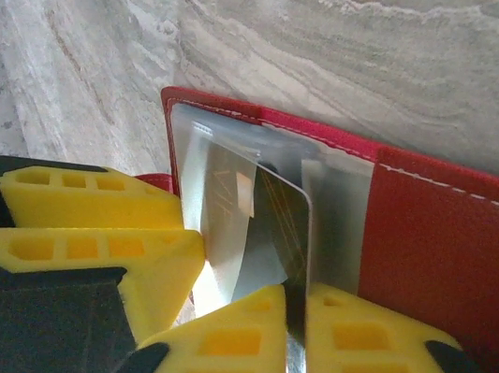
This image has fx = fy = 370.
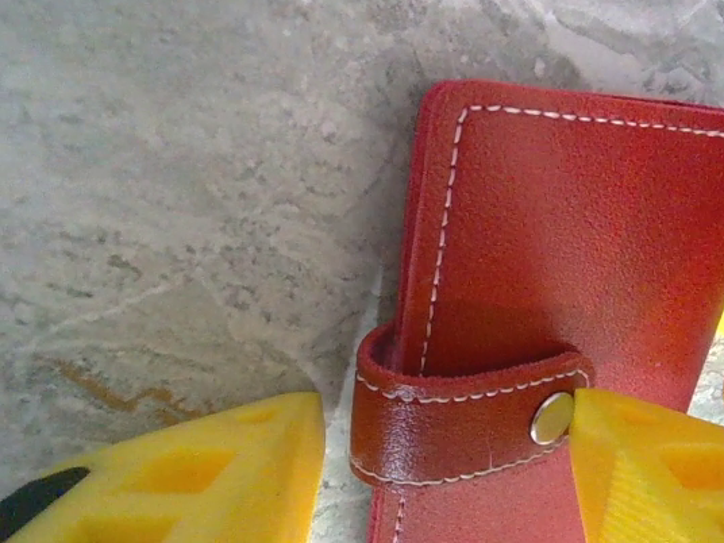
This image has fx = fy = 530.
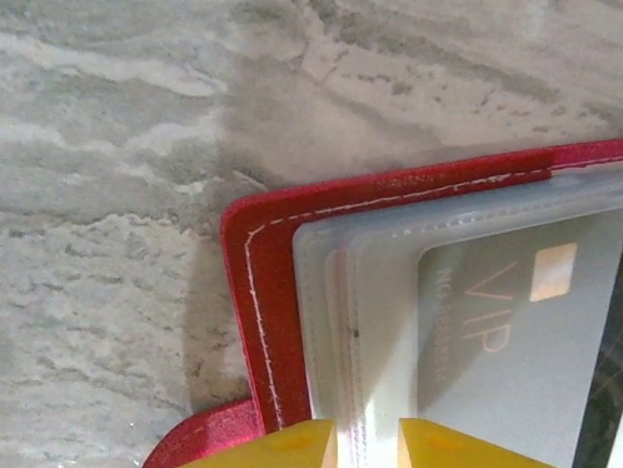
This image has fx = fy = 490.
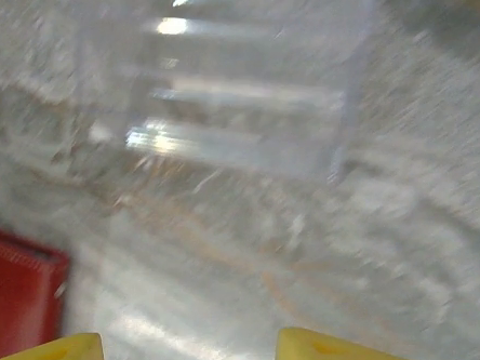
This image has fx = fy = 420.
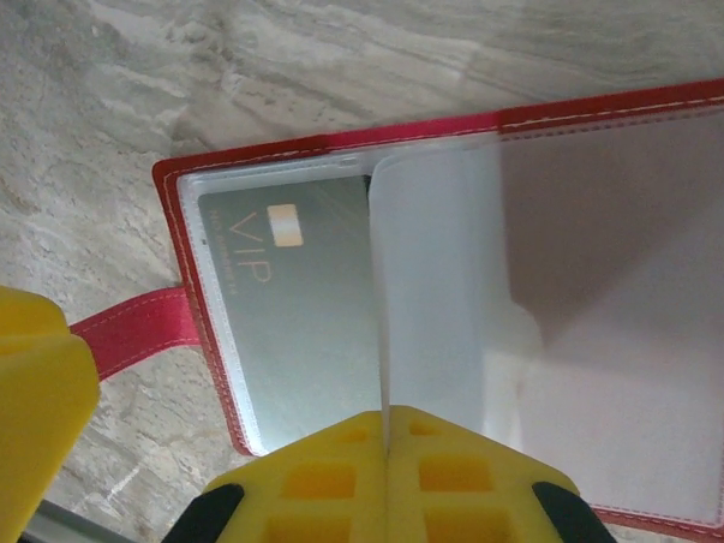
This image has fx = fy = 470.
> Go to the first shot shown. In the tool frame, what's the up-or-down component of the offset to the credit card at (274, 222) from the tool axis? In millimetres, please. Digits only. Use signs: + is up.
17
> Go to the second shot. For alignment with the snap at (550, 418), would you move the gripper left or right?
right
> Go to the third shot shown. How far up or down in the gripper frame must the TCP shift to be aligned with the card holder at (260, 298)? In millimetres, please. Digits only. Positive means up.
31
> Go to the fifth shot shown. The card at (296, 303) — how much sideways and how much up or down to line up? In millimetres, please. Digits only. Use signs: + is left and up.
25, 3
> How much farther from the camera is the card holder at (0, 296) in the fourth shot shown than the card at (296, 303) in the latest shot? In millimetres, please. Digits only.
98
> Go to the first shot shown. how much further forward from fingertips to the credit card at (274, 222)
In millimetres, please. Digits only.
11
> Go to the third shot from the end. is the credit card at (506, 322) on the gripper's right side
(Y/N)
Y
